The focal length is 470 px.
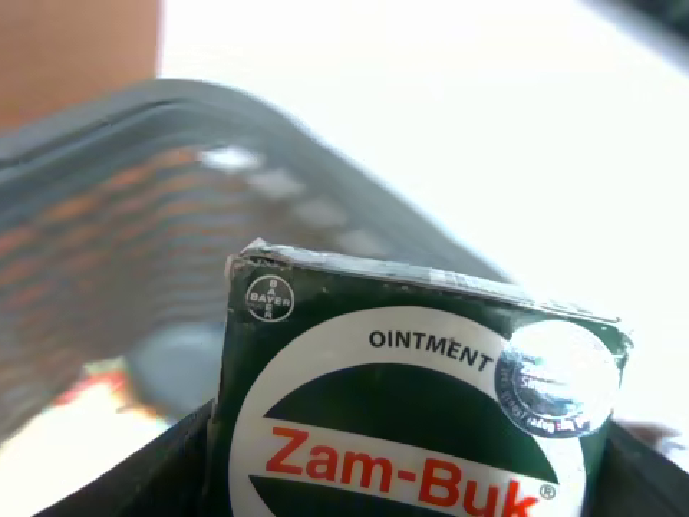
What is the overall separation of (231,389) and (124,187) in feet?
0.844

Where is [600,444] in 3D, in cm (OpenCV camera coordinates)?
(3.9, 2.8, 6.7)

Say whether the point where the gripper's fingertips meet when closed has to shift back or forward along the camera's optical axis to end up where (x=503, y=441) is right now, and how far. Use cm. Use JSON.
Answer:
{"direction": "back", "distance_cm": 2.7}

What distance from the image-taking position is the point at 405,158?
0.500 metres

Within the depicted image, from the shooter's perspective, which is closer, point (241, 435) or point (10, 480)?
point (241, 435)

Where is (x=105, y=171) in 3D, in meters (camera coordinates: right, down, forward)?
(-0.134, -0.049, 0.275)

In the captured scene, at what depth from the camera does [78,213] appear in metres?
0.278

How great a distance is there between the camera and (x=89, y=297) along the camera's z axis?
0.339 metres

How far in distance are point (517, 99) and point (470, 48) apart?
63mm

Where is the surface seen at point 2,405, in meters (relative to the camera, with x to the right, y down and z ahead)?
(-0.225, 0.097, 0.328)

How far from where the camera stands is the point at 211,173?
319 millimetres

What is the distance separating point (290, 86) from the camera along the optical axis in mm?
511

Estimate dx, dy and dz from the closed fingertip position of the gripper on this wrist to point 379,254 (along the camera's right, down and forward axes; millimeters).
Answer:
(15, -36, 212)

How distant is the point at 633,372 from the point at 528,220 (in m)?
0.239

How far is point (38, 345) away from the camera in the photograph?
1.055 ft

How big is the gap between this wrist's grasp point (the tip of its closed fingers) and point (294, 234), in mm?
251

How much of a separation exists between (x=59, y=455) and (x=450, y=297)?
38.4cm

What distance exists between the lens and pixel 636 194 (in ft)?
1.350

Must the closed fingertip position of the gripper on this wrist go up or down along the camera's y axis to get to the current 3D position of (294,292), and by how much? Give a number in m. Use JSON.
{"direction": "up", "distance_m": 0.029}

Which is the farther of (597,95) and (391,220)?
(597,95)

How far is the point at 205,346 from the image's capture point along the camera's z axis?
46.1 centimetres

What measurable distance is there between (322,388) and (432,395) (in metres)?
0.017

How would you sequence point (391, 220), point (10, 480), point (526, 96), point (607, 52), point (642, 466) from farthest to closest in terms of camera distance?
point (526, 96) > point (607, 52) > point (10, 480) > point (391, 220) > point (642, 466)

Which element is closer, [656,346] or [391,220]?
[391,220]

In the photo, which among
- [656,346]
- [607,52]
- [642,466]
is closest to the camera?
[642,466]

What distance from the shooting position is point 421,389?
0.070 m

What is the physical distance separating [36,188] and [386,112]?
12.86 inches
